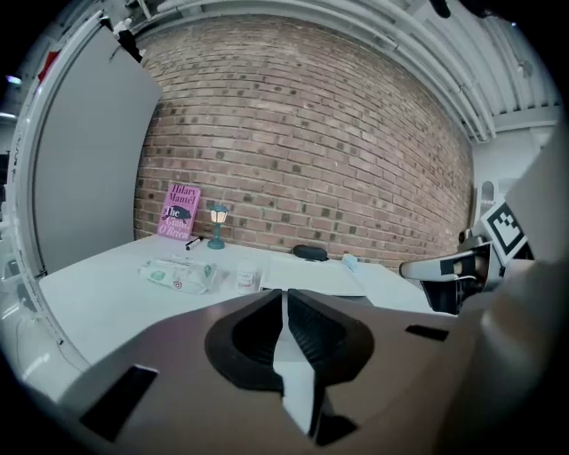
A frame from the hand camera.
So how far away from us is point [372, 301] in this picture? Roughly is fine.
34 cm
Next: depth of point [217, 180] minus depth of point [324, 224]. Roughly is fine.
-9 cm
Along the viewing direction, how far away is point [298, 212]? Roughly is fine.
63 cm
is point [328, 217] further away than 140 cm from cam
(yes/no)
no
